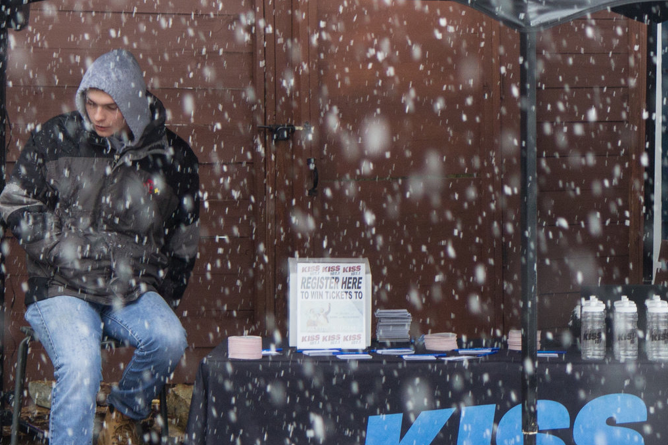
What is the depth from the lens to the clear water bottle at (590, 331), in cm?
676.2
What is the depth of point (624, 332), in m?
6.680
